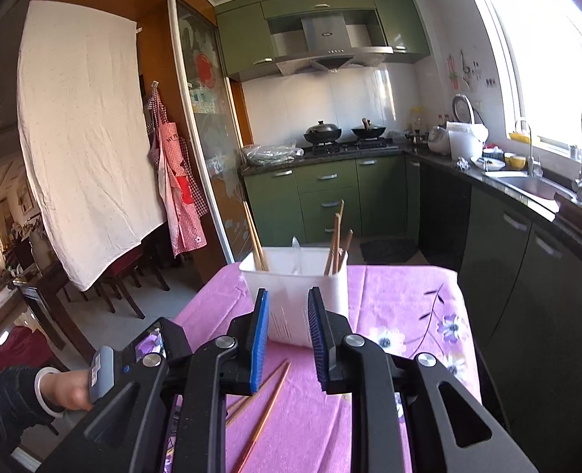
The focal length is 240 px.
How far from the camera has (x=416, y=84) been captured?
1.784m

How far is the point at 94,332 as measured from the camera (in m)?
1.438

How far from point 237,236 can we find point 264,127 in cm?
116.5

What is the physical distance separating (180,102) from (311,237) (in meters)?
1.454

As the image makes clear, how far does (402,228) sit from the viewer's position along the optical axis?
190.4 centimetres

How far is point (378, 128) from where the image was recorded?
1.707 metres

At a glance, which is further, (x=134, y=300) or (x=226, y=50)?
(x=134, y=300)

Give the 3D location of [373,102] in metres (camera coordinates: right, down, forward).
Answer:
(0.797, -1.288, 1.933)

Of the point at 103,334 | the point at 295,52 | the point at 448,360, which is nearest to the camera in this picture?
the point at 448,360

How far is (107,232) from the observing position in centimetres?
85.8

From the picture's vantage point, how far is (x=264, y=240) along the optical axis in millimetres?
2100

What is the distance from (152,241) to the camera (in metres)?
2.032

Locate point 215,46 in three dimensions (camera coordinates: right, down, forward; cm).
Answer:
(-61.3, -158.7, 144.7)

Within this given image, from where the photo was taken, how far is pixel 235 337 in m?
0.086

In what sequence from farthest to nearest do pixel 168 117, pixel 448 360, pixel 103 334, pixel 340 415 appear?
1. pixel 103 334
2. pixel 168 117
3. pixel 448 360
4. pixel 340 415

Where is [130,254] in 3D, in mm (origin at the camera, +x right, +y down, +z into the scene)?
(-1271, 141, 1579)

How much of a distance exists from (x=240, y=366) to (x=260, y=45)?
2135 mm

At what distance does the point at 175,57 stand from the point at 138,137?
0.513 m

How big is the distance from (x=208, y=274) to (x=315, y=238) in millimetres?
937

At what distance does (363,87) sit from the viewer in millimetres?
1885

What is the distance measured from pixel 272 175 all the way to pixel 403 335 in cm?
163.2

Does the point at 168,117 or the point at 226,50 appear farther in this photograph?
the point at 226,50

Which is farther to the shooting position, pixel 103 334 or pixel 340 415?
pixel 103 334
